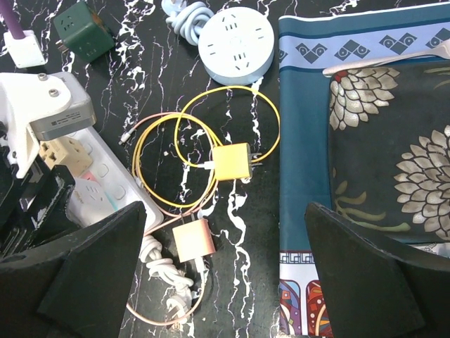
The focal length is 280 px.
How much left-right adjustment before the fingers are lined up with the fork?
25.3 cm to the right
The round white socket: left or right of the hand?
Right
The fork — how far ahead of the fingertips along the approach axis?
23.8 cm
